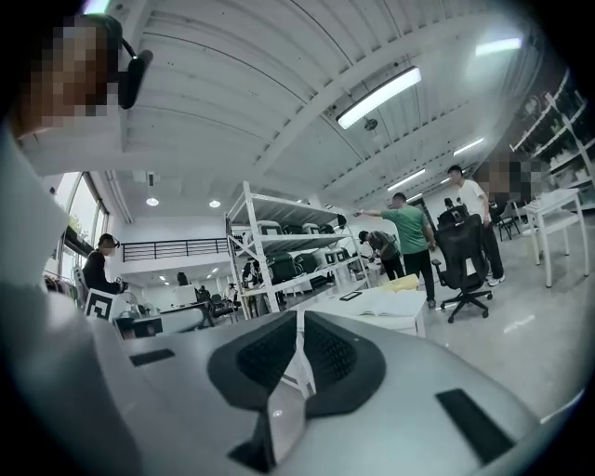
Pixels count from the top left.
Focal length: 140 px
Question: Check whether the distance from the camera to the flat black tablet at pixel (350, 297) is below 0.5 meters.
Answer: nope

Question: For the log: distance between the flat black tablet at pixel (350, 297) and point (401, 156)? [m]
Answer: approximately 3.66 meters

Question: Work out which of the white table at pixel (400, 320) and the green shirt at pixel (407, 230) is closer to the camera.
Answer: the white table

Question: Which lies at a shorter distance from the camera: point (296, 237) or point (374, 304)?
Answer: point (374, 304)

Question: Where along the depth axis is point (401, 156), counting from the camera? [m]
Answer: approximately 2.69 meters

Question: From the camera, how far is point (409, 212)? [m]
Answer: approximately 1.56 meters

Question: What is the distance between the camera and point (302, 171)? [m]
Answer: approximately 2.63 meters

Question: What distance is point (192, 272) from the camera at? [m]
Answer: approximately 5.51 meters

